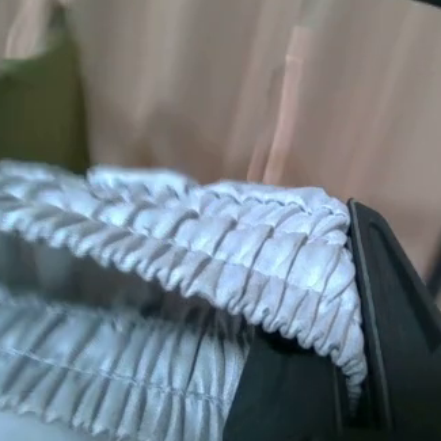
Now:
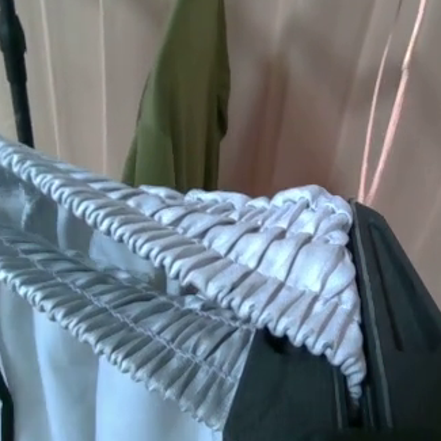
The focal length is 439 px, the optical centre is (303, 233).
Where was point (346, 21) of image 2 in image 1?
[214, 109]
